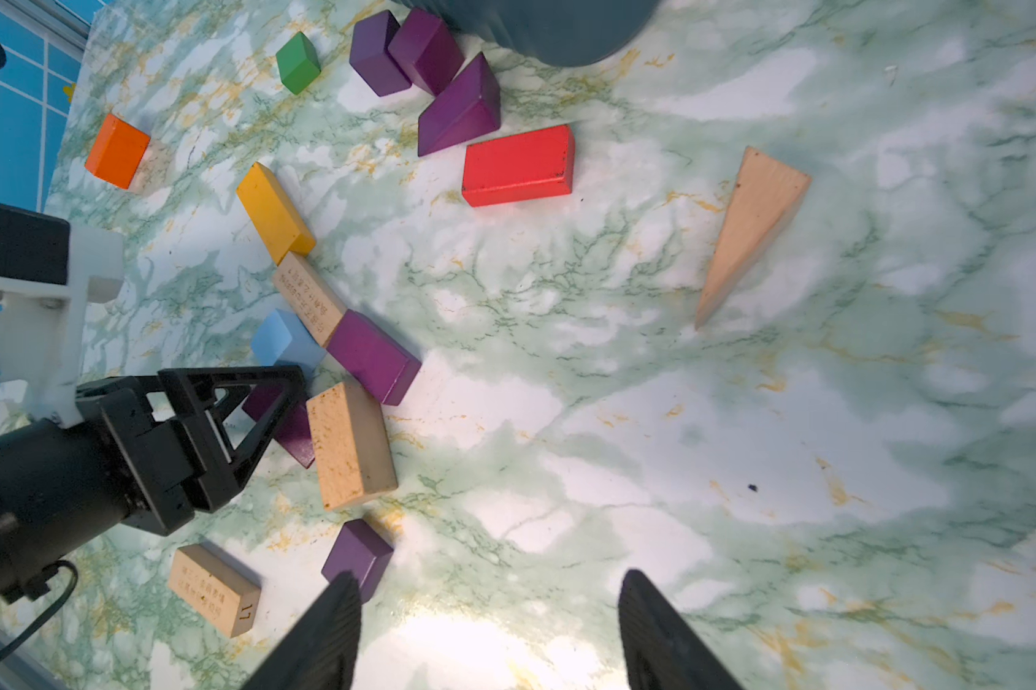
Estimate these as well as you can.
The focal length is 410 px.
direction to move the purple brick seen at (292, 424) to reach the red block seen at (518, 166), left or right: right
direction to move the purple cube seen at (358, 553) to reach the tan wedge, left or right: right
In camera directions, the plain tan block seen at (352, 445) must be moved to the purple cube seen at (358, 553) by 0.2 cm to the right, 5.5 cm down and 0.4 cm forward.
